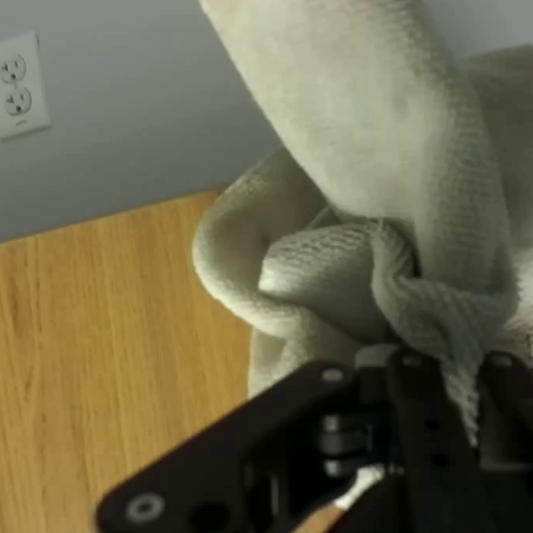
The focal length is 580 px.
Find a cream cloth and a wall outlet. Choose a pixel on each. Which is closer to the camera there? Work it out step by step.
Cream cloth: pixel (358, 95), depth ≈ 14.8 cm
Wall outlet: pixel (16, 85), depth ≈ 67.9 cm
Comparison: 14.8 < 67.9
Answer: cream cloth
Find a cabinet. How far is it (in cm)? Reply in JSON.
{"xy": [4, 369], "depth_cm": 23.7}
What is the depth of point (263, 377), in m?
0.165
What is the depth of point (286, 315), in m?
0.158
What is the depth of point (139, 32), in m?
0.655
